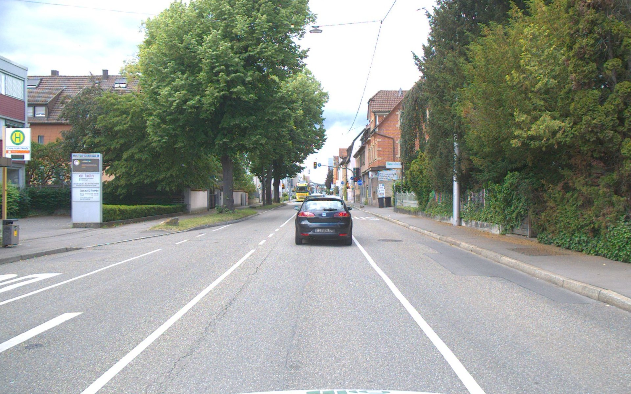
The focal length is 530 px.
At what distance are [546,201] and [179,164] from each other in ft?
92.4

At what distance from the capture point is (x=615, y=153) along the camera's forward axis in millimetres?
10833

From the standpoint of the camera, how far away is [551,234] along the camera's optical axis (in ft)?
46.1

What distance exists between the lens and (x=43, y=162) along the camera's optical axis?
42600 mm

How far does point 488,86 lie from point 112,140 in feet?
99.4

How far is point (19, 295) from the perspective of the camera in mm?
9073

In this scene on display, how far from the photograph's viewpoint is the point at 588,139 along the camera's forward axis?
36.2 ft

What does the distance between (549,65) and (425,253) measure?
532 cm

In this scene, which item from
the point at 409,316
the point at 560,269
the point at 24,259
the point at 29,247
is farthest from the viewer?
the point at 29,247

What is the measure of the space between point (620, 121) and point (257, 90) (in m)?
25.2

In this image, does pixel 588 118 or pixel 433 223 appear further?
pixel 433 223

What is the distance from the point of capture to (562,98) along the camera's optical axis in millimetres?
11119

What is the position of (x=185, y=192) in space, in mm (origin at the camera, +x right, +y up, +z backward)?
(-10144, 87, -39971)

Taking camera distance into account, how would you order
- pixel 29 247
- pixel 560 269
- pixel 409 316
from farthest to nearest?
pixel 29 247 > pixel 560 269 > pixel 409 316

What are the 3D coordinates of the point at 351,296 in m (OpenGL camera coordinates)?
(0.46, -1.49, -8.08)

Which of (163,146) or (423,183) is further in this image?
(163,146)

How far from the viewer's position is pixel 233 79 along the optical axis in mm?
29720

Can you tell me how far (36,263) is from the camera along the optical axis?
13.7 meters

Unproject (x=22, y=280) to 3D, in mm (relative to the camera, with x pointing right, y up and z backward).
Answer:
(-6022, -1662, -10707)

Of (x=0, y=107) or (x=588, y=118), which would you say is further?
(x=0, y=107)

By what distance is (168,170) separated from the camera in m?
38.8

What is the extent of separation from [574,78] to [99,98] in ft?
121

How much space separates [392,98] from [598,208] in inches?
1964
